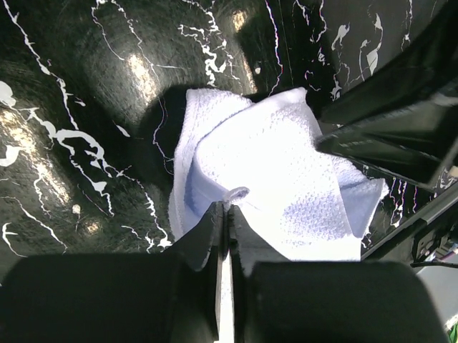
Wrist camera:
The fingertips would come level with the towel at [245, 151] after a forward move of 0.07 m.
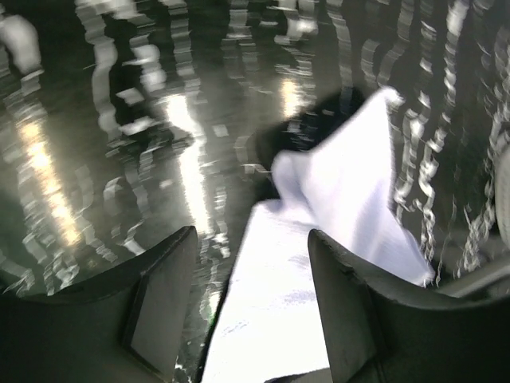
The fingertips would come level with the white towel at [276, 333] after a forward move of 0.03 m.
